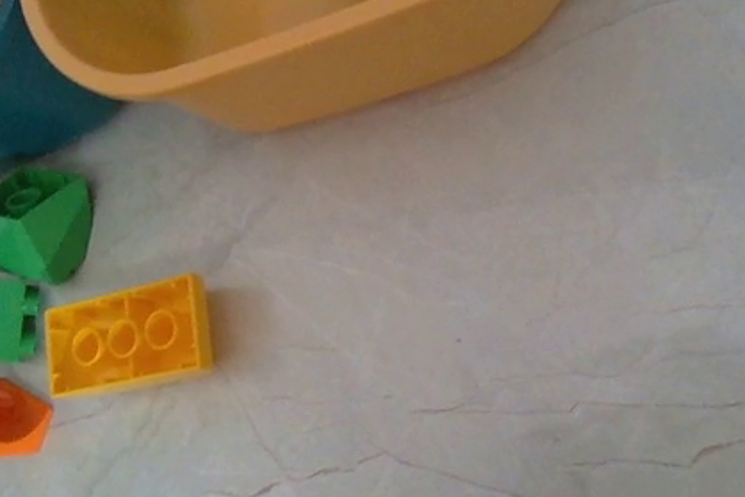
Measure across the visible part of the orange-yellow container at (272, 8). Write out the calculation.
True size ≈ 14.8 cm
Edge pixels: (24, 8), (553, 8)
Apparent size = 553 − 24 = 529 px
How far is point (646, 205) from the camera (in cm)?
19.8
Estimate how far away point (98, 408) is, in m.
0.262
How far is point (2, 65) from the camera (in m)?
0.211
